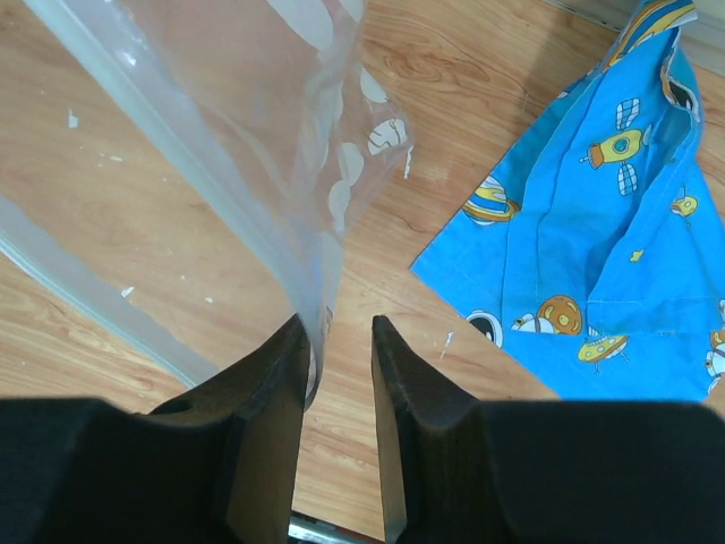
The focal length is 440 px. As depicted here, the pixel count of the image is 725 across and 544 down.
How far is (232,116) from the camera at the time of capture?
33.3 centimetres

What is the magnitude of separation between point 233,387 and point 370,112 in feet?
0.94

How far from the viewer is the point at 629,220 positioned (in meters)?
0.32

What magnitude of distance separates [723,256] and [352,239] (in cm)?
29.5

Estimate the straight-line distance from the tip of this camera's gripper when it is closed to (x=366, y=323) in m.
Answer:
0.20

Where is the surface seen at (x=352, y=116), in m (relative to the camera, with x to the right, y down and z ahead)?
(-0.005, -0.115, 0.331)

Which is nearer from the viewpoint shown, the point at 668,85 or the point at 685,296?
the point at 668,85

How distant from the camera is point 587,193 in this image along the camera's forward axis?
312 millimetres

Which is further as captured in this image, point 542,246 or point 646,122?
point 542,246

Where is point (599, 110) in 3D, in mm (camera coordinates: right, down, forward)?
(157, -103, 285)

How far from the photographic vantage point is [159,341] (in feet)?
1.12

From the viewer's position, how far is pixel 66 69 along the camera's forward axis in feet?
1.05

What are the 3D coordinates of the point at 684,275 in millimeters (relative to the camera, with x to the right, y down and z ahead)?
(246, 5, 329)

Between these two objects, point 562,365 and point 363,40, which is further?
point 562,365

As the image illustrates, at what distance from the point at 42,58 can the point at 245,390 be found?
362mm

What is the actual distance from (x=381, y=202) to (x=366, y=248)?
0.04 metres

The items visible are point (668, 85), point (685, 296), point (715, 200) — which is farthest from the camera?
point (715, 200)

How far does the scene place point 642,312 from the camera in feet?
1.10

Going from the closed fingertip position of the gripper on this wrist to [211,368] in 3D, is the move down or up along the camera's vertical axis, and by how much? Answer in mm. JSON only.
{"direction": "down", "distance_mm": 59}

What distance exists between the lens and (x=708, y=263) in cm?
34.2

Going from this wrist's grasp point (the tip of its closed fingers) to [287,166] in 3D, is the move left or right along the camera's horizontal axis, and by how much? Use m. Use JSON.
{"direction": "left", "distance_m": 0.049}

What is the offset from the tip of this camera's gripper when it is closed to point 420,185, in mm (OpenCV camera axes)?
(54, -85, 194)

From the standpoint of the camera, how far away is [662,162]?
295mm

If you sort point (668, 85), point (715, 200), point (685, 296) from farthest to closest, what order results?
point (715, 200), point (685, 296), point (668, 85)

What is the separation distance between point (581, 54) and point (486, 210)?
0.467 feet

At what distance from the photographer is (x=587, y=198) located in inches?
12.35

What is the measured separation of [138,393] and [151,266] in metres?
0.10
